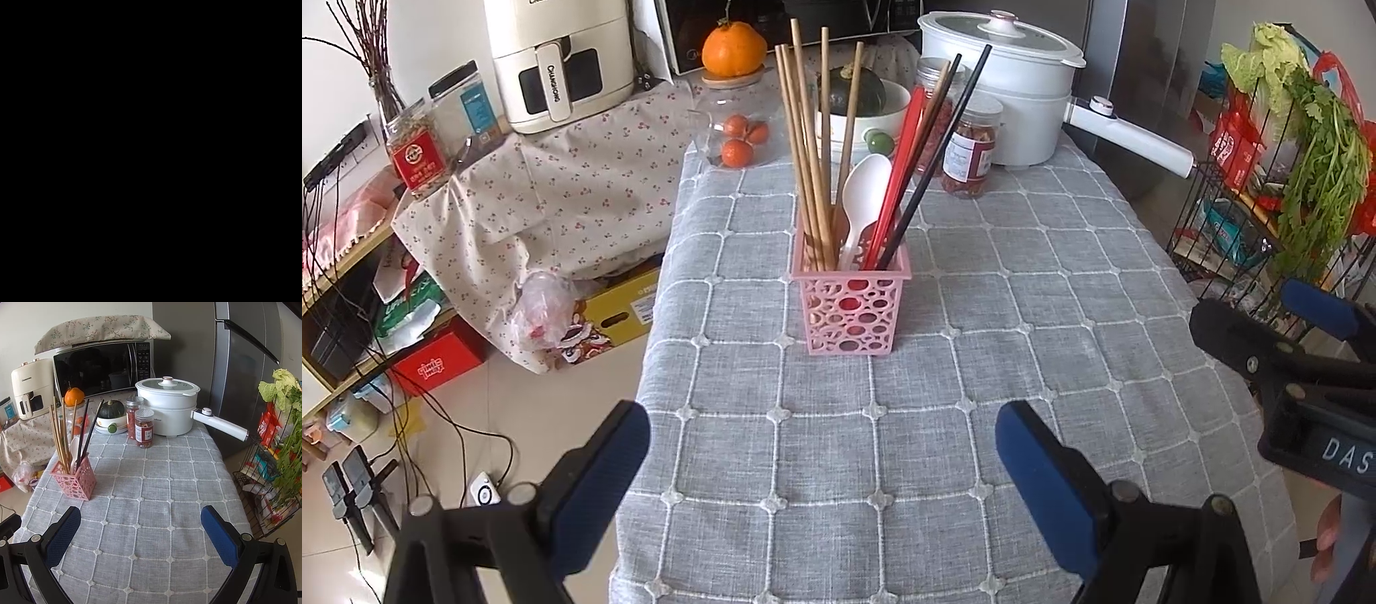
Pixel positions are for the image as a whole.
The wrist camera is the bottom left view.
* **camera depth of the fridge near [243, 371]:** 0.499 m
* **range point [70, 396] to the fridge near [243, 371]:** 0.758 m
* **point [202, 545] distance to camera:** 0.234 m
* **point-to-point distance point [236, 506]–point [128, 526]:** 0.269 m
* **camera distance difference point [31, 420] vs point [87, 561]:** 0.323 m
